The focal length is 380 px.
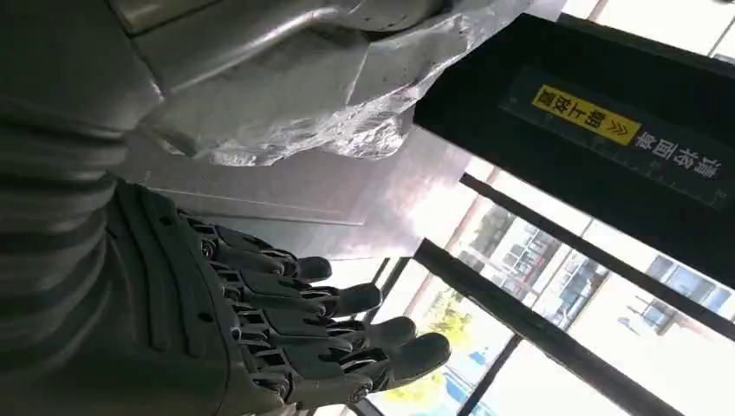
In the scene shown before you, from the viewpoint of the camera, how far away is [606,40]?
0.386 m

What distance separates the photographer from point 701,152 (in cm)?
34.4

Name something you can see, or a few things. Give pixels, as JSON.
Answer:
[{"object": "parcel", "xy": [321, 96]}]

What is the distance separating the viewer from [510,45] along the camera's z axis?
0.426 m

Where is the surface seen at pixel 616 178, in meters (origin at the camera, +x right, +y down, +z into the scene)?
(0.251, -0.033, 0.375)

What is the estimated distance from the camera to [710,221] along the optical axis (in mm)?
341

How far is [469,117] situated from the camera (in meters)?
0.446

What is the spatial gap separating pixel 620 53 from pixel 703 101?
8.7cm

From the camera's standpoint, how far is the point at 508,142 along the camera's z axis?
0.425 meters

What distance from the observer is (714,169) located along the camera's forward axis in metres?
0.339

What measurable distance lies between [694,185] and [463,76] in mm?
256

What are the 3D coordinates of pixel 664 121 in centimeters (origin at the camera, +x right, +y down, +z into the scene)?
(28.6, -8.6, 35.8)

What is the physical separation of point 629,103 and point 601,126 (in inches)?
1.26

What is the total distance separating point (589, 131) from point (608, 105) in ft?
0.098

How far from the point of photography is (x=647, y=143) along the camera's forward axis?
0.363 m
